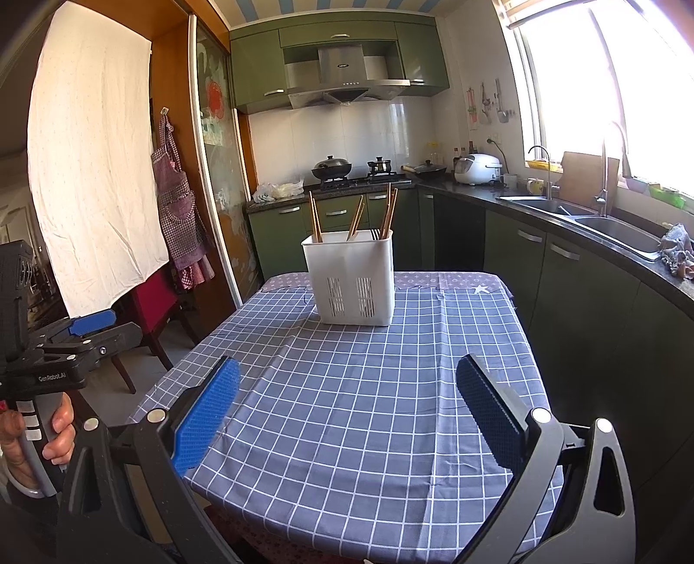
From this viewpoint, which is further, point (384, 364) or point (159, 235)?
point (159, 235)

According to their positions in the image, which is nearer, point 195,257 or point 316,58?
point 195,257

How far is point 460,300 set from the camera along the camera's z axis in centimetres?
49.8

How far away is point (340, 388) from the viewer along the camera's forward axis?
0.35m

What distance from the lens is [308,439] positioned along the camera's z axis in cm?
27.4

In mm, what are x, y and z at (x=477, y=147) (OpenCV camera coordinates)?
(1033, -1078, 1684)

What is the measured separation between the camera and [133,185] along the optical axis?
91.2cm

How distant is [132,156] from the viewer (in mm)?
872

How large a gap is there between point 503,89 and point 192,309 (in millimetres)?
2571

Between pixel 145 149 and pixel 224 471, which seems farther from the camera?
pixel 145 149

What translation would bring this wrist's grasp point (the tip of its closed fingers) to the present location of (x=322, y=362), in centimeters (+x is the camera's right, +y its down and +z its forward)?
(-3.6, 8.1, 27.1)

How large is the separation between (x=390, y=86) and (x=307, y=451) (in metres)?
2.23

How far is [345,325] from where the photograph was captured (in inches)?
19.05

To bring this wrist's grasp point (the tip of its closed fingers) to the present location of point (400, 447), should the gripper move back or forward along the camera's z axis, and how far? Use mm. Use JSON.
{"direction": "forward", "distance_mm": 120}

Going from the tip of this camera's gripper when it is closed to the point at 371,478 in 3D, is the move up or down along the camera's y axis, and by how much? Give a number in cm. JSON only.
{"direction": "down", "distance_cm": 15.9}

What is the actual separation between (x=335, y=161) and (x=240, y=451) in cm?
201.9

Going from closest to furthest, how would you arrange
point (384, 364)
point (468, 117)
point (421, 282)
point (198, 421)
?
1. point (198, 421)
2. point (384, 364)
3. point (421, 282)
4. point (468, 117)

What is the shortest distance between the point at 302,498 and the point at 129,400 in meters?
1.73

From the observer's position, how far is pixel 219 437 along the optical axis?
0.28m

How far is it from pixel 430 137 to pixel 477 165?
973 mm

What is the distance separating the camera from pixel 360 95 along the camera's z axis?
1750 millimetres

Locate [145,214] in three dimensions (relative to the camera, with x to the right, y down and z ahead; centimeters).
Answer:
(-98.5, -35.3, 102.0)

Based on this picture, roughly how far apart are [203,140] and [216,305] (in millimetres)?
987

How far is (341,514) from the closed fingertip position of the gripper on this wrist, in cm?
18.9

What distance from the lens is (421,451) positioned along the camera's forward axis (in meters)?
0.24

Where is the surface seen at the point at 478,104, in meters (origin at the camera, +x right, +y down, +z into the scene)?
(1.010, -1.368, 1.482)

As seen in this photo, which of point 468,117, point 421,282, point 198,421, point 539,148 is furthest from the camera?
point 468,117
